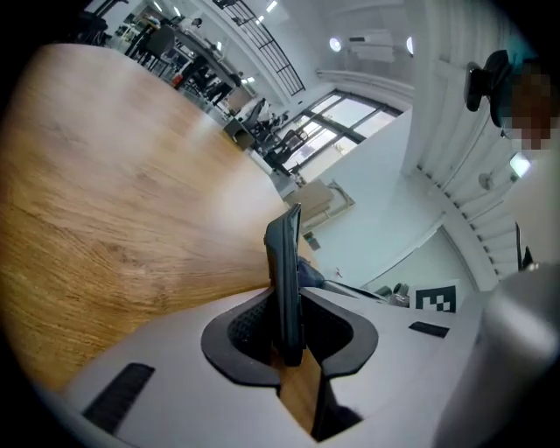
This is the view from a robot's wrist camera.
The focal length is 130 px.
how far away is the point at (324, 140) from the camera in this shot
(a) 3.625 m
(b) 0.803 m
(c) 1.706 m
a
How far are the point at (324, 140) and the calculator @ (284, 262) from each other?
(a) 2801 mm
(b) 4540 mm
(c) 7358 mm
b
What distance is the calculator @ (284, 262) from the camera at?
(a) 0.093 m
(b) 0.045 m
a
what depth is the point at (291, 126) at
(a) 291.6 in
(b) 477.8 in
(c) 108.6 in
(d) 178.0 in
d
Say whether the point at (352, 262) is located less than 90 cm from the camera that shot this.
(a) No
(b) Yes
a
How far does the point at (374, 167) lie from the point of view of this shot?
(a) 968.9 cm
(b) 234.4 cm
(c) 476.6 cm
b
